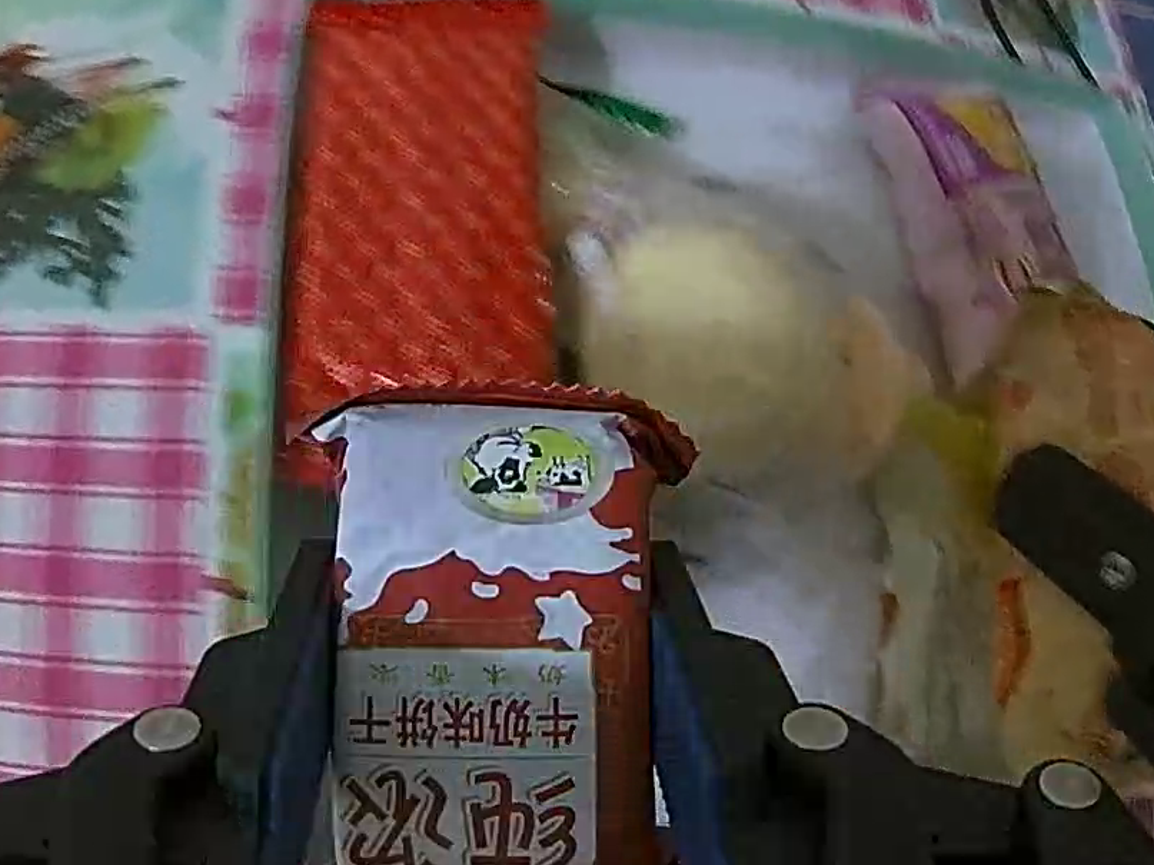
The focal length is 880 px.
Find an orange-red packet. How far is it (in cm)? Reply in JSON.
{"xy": [418, 186], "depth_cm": 19.0}
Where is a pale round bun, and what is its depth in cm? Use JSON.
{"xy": [699, 300], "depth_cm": 17.7}
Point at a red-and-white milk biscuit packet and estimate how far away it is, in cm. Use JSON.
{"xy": [484, 645], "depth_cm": 9.8}
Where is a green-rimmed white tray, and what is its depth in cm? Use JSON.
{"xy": [1134, 175], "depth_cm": 25.1}
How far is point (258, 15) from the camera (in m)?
0.238
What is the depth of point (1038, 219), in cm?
21.0
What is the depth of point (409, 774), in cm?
9.2
